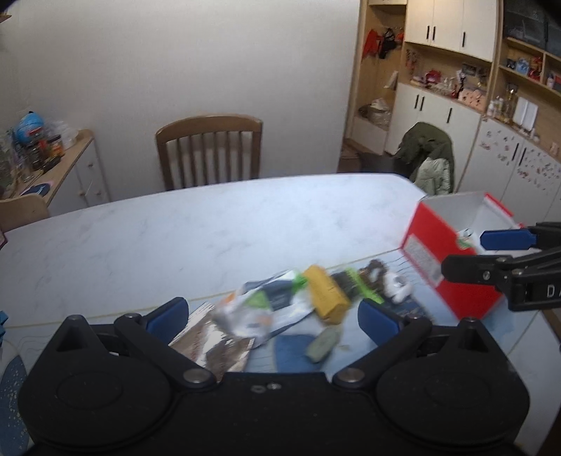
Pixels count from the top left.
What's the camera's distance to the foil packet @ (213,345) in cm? 25.9 cm.
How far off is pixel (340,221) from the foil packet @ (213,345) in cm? 34.7 cm.
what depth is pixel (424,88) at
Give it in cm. 188.6 cm.
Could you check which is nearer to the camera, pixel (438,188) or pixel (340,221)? Pixel (340,221).
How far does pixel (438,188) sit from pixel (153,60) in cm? 159.2 cm.
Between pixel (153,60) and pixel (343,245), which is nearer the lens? Pixel (343,245).
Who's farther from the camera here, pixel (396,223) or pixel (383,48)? Pixel (383,48).
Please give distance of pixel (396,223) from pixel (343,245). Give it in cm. 15.8 cm.
